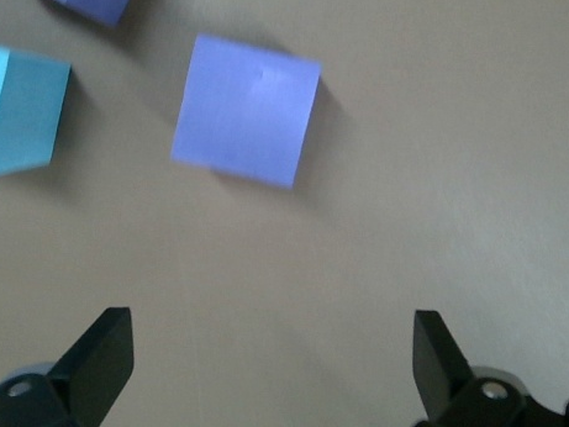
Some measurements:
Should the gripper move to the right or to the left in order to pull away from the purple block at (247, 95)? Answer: right
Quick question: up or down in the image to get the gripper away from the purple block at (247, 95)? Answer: down
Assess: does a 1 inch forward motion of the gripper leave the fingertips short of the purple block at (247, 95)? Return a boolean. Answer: True
